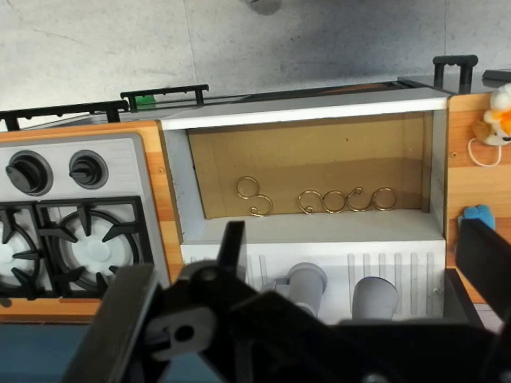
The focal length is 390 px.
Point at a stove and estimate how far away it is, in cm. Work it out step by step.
Pixel: (54, 224)
Edges: (50, 139), (62, 296)
Size in the image = √((62 − 50)² + (296 − 139)²) = 157 px
Physical size ≈ 21.3 cm
Depth = focal length × physical size ÷ size in the image = 390 × 21.3 ÷ 157 = 52.9 cm
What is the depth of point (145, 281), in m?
0.108
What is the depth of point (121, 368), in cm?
7.9
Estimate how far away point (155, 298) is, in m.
0.105
